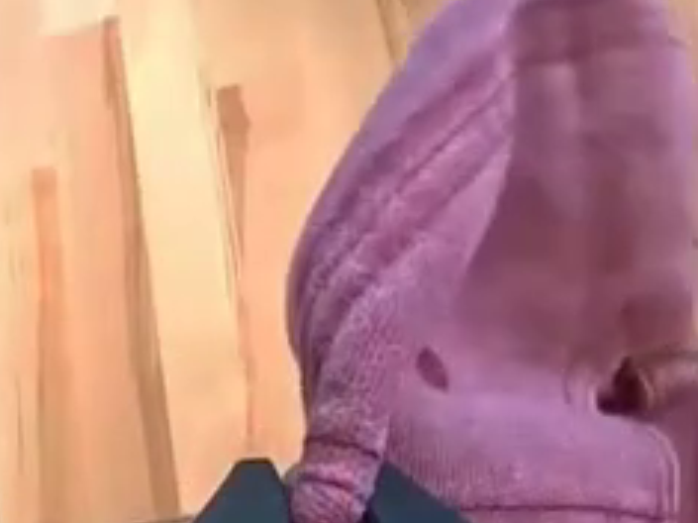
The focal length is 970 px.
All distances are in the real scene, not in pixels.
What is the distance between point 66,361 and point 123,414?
0.130 feet

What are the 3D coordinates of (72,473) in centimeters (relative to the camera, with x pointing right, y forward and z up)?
(-12.6, 42.2, -9.6)

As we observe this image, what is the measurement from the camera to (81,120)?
46.8 cm

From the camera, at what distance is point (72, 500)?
1.373 ft

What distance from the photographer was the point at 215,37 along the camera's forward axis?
1.508 ft

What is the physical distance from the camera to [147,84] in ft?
1.520

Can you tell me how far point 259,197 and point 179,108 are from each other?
0.208 ft

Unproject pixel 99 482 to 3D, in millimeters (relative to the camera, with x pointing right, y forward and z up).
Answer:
(-112, 417, -99)

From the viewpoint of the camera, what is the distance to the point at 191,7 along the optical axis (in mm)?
467

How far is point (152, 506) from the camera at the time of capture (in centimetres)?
40.8

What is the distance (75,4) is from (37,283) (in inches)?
5.71

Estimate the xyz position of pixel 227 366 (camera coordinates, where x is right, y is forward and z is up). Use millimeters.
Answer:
(-54, 417, -46)

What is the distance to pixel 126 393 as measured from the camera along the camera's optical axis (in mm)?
425

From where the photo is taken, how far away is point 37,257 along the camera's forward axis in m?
0.455

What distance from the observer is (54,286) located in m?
0.448
